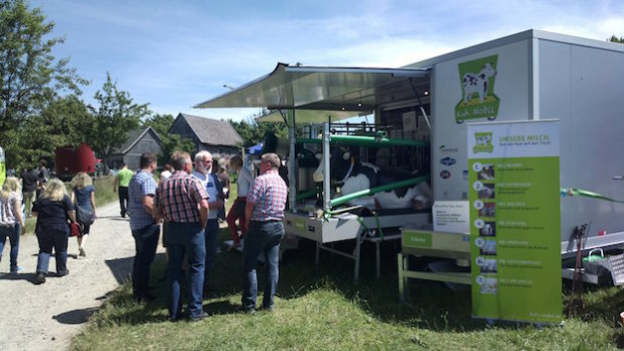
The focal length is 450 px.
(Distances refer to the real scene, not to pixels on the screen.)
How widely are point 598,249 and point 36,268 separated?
7724mm

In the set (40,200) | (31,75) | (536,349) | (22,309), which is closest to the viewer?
(536,349)

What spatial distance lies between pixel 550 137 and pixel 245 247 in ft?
10.6

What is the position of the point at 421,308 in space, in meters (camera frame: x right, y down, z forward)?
(1.19, 1.45, 4.95)

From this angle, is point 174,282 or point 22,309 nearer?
point 174,282

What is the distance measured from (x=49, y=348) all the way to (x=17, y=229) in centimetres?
357

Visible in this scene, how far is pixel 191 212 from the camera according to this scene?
4645 mm

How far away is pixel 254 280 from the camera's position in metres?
4.93

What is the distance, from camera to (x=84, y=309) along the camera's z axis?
5582mm

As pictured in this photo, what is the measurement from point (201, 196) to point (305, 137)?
2.35 meters

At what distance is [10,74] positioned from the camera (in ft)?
45.9

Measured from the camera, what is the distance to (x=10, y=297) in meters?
6.06

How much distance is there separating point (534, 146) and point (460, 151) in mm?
1153

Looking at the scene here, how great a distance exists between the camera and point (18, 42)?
540 inches

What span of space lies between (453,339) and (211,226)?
3002mm

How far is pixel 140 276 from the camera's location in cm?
549

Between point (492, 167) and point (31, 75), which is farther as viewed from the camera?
point (31, 75)

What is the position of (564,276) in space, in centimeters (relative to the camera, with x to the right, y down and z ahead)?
(270, 108, 484)

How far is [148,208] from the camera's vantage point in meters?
5.15

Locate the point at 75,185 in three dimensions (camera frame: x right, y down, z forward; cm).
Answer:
(-426, 17, 818)

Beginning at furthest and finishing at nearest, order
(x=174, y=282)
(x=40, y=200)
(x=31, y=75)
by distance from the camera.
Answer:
1. (x=31, y=75)
2. (x=40, y=200)
3. (x=174, y=282)

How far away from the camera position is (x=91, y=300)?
19.5 feet

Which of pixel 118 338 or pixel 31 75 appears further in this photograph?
pixel 31 75
